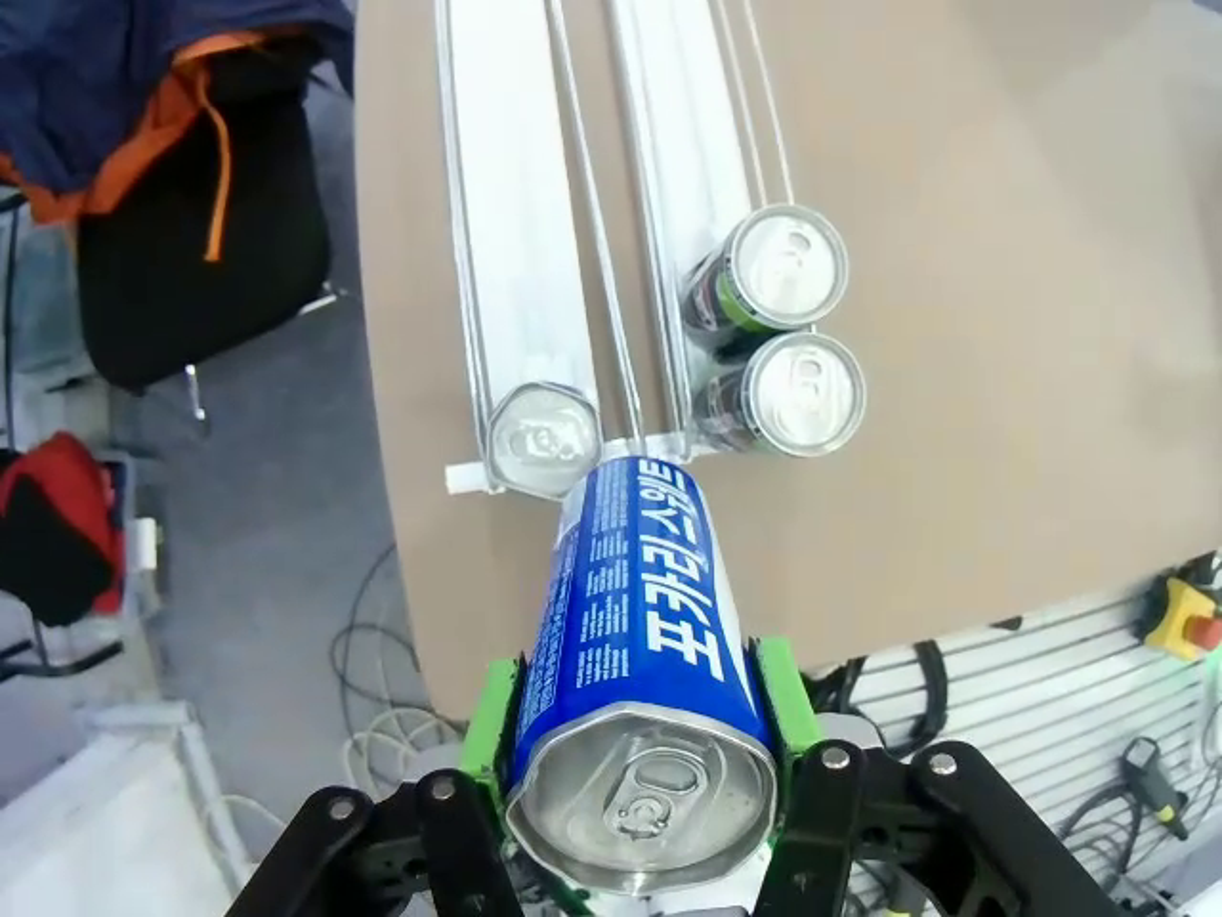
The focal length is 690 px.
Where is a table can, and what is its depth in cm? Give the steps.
Pixel: (795, 400)
Endpoints: (779, 337), (779, 451)
Apparent size = 451 − 337 = 114 px
Actual size ≈ 5.0 cm
Depth = focal length × actual size / apparent size = 690 × 5.0 / 114 = 30.3 cm
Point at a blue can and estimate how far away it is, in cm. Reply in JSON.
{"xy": [642, 772], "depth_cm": 11.2}
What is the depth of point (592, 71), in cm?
40.7
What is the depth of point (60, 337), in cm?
107.1
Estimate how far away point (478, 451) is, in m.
0.425
